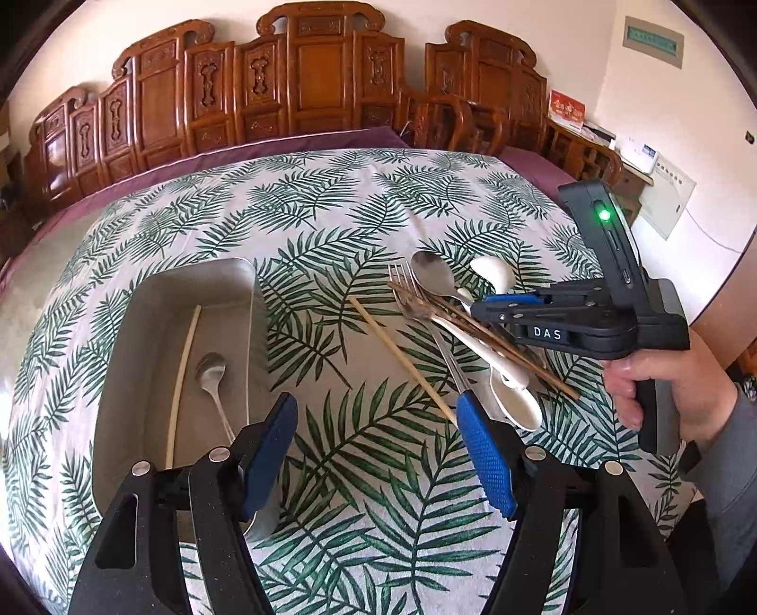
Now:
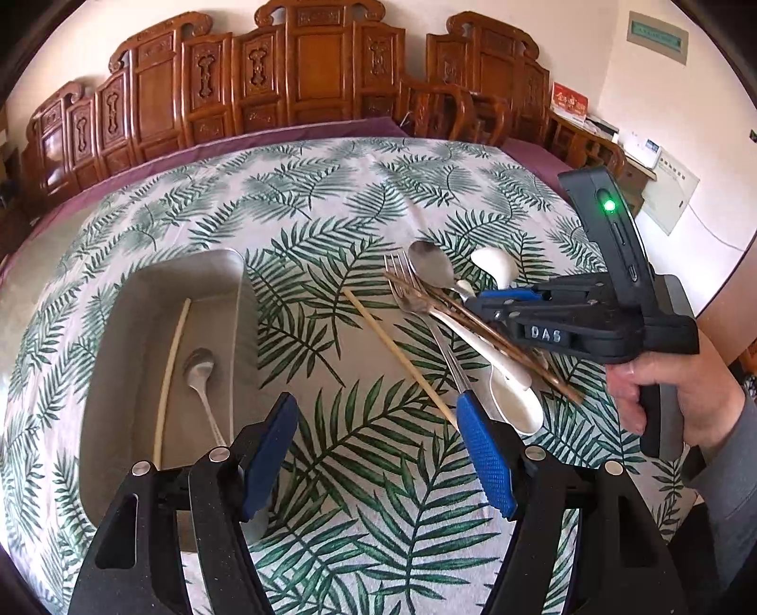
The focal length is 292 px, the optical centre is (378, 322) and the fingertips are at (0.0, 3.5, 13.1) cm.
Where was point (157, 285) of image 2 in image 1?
[167, 292]
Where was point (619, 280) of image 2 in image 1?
[613, 283]
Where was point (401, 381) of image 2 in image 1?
[405, 384]
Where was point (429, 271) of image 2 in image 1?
[430, 280]
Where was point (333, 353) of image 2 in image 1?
[340, 357]
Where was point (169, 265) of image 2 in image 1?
[179, 273]
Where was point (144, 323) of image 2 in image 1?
[155, 330]
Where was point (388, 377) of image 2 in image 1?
[392, 380]
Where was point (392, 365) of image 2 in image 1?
[396, 368]
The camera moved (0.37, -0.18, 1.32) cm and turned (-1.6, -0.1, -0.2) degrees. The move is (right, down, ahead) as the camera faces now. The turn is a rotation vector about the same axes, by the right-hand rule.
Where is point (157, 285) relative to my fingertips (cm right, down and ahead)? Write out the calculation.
In image 1: (167, 292)
Lens distortion: too large to triangulate
Depth ≈ 20.2 cm
Right of the camera ≈ -19.6 cm
Down from the camera ≈ -3.2 cm
Offset = (right, down, depth) − fingertips = (-19.6, -3.2, 20.2) − (0.0, 3.5, 13.1) = (-19.6, -6.7, 7.1) cm
Between the fingers? no
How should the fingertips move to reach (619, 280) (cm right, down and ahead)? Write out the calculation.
In image 1: (613, 283)
Lens distortion: too large to triangulate
Depth ≈ 11.3 cm
Right of the camera ≈ 12.7 cm
Down from the camera ≈ -2.2 cm
Offset = (right, down, depth) − fingertips = (12.7, -2.2, 11.3) − (0.0, 3.5, 13.1) = (12.7, -5.7, -1.8) cm
Between the fingers? no
